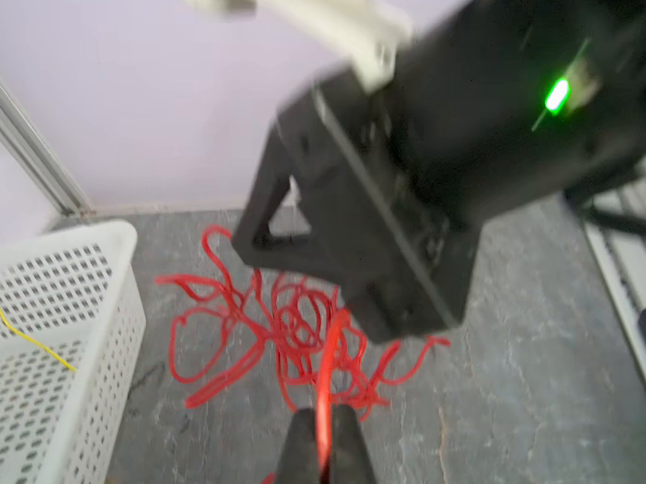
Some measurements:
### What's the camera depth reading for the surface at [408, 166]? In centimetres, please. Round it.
10

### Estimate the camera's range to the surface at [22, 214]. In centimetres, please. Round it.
61

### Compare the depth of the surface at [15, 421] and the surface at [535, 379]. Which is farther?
surface at [15, 421]

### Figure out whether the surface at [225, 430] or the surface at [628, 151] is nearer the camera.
surface at [628, 151]

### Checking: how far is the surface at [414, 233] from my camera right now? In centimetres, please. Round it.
10

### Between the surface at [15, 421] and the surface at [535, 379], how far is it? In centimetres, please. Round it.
46

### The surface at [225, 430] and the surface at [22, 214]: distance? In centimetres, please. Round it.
50

